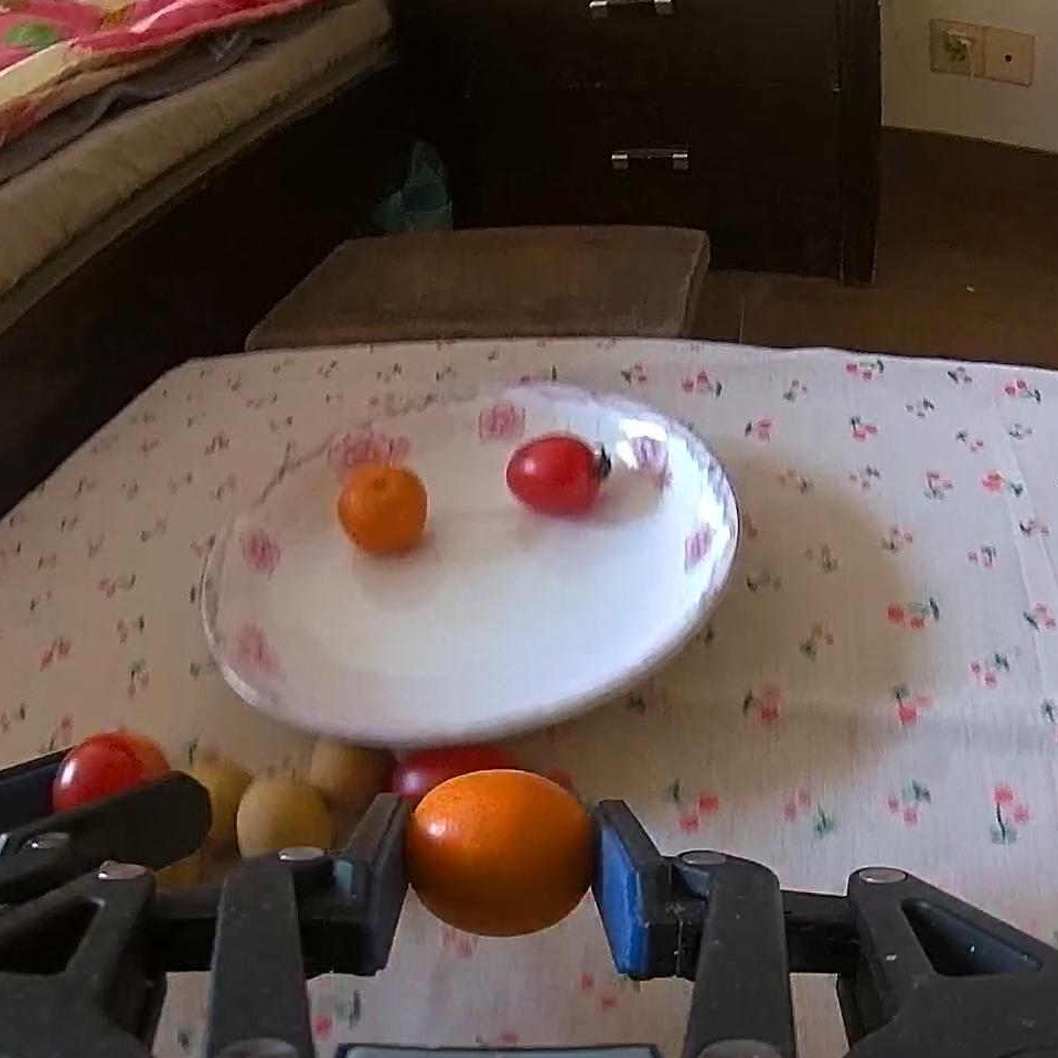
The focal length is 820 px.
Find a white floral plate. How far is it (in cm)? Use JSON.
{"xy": [516, 619], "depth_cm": 28.0}
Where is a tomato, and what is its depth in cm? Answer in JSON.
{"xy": [553, 474], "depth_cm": 29.8}
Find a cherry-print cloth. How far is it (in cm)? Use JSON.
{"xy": [982, 659], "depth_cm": 23.5}
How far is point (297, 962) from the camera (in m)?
0.072
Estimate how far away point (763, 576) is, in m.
0.280
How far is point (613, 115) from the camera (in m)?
0.826
